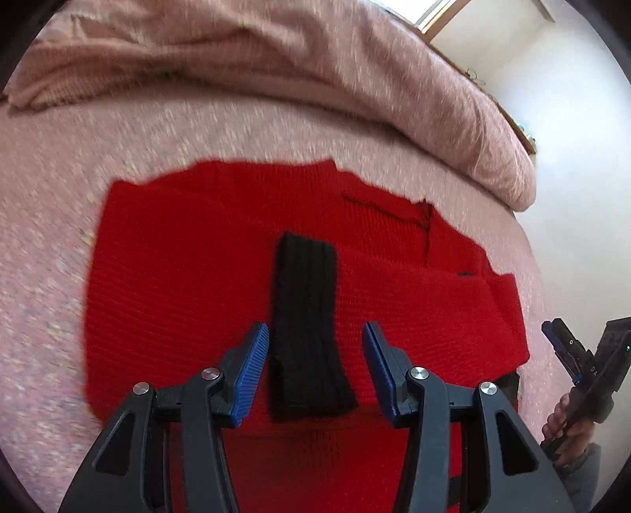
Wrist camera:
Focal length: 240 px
estimated depth of the point at (307, 142) ... 23.6 cm.
the point at (310, 264) range from camera ... 14.7 cm.
sensor-to-point at (154, 92) distance ... 17.3 cm.
the point at (107, 278) vs the point at (363, 370) closest ... The point at (107, 278).
nearest to cam (the point at (141, 371)|the point at (435, 125)) ... The point at (141, 371).
